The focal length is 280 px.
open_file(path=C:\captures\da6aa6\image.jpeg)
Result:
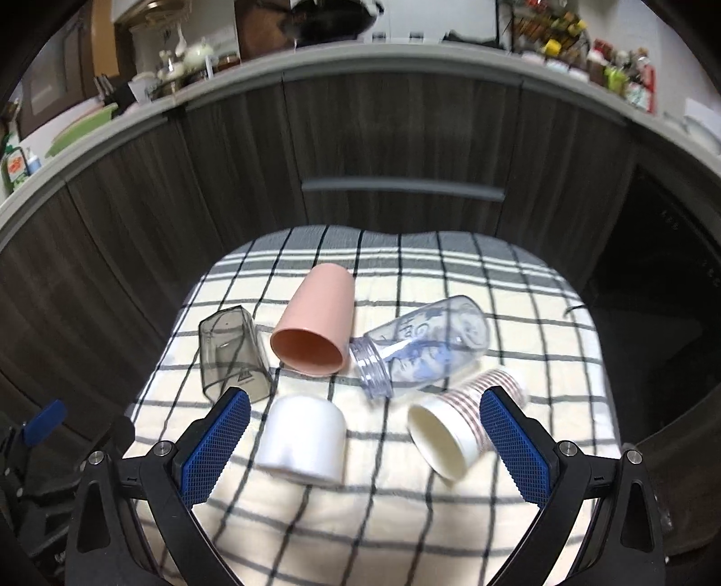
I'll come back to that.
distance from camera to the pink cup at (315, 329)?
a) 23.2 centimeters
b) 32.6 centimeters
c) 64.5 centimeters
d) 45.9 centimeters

a) 23.2 centimeters

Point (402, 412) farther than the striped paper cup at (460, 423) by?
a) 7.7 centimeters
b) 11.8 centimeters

a) 7.7 centimeters

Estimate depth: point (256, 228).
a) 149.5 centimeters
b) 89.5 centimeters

b) 89.5 centimeters

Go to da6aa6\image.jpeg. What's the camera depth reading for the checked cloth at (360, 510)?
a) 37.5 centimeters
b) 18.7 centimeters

b) 18.7 centimeters

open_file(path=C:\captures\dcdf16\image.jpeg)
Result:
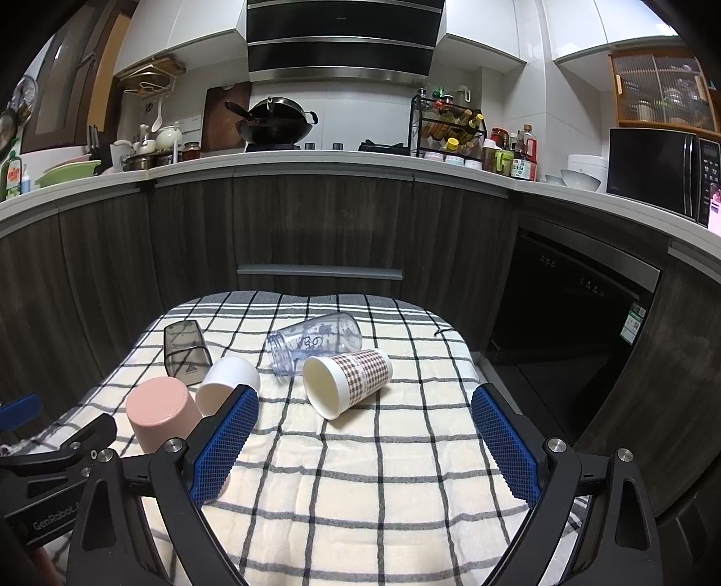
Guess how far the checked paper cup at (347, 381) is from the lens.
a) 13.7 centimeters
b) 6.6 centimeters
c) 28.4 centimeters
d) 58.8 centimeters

c) 28.4 centimeters

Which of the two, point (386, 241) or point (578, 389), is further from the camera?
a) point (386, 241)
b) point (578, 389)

a) point (386, 241)

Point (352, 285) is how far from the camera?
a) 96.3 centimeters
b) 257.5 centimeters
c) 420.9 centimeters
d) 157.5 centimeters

a) 96.3 centimeters

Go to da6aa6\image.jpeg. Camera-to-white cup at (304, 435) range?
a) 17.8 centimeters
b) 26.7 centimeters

a) 17.8 centimeters

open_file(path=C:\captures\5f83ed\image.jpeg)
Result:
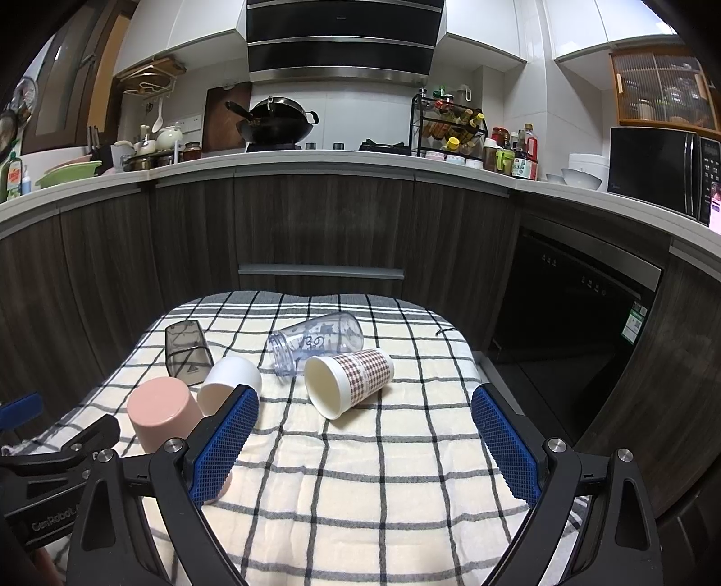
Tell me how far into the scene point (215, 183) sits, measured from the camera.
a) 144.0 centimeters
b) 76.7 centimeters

b) 76.7 centimeters

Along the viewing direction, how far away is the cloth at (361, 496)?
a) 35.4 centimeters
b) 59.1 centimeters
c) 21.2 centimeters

c) 21.2 centimeters

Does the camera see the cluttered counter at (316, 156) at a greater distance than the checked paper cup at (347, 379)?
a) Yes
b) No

a) Yes

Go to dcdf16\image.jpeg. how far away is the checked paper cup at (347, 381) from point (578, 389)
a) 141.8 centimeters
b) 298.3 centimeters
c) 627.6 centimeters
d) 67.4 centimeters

d) 67.4 centimeters

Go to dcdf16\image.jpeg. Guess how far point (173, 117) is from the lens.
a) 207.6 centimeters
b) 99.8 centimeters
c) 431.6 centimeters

b) 99.8 centimeters

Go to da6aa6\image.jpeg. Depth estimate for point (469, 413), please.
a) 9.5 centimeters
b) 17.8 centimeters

b) 17.8 centimeters

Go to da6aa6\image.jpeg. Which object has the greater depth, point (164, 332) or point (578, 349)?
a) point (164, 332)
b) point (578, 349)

a) point (164, 332)

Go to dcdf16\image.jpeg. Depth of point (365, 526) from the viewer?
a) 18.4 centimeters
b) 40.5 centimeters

a) 18.4 centimeters

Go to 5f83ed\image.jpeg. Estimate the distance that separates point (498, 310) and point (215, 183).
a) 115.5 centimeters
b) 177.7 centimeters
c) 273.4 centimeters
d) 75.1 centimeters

a) 115.5 centimeters

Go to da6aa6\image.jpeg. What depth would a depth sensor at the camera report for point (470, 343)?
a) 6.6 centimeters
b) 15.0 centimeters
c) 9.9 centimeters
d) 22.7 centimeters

d) 22.7 centimeters

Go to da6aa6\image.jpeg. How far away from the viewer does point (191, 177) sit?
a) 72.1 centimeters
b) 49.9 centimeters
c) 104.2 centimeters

a) 72.1 centimeters

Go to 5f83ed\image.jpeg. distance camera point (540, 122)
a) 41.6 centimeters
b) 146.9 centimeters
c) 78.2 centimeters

c) 78.2 centimeters

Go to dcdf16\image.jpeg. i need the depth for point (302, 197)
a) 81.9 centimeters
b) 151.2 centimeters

a) 81.9 centimeters

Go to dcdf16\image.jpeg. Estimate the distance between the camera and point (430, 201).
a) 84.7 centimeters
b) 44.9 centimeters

a) 84.7 centimeters

